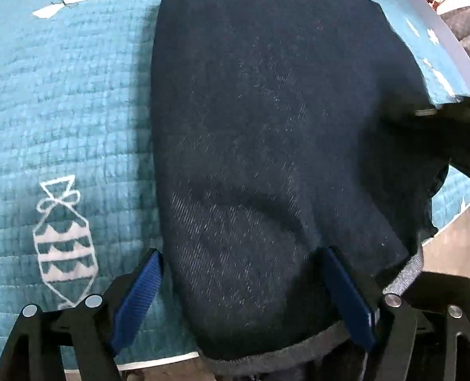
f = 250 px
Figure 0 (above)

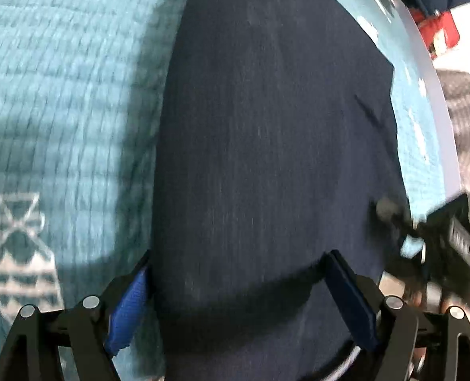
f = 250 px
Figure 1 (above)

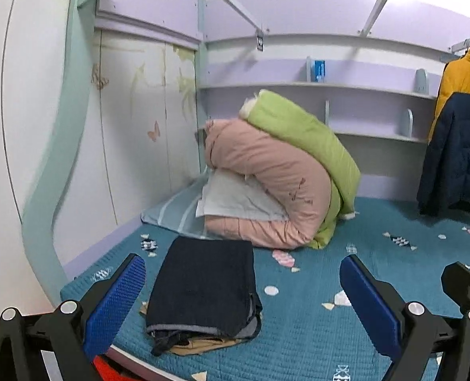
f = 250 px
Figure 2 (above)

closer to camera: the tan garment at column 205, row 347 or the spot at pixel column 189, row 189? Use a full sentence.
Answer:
Of the tan garment at column 205, row 347 and the spot at pixel column 189, row 189, the shallower in depth is the tan garment at column 205, row 347.
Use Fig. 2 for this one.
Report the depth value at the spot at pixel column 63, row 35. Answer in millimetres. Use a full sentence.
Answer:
The range from the camera to the spot at pixel column 63, row 35 is 509 millimetres.
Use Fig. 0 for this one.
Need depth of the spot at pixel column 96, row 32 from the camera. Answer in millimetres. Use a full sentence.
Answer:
The distance from the camera to the spot at pixel column 96, row 32 is 159 millimetres.
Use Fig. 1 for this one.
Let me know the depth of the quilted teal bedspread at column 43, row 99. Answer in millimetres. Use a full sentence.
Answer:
From the lens, the quilted teal bedspread at column 43, row 99 is about 91 millimetres away.
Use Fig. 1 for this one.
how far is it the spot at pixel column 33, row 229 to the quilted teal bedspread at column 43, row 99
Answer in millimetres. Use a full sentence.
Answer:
Measured point to point, the spot at pixel column 33, row 229 and the quilted teal bedspread at column 43, row 99 are 65 millimetres apart.
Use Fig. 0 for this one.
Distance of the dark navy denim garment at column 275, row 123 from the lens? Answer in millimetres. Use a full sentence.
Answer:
Along the camera's viewing axis, the dark navy denim garment at column 275, row 123 is 132 millimetres out.
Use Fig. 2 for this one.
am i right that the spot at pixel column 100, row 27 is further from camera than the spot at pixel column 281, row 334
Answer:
yep
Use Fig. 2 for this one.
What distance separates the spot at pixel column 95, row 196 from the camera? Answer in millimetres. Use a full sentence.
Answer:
The spot at pixel column 95, row 196 has a depth from the camera of 778 millimetres.
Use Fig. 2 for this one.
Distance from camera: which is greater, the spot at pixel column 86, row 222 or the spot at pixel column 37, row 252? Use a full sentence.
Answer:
Of the spot at pixel column 86, row 222 and the spot at pixel column 37, row 252, the more remote from the camera is the spot at pixel column 86, row 222.
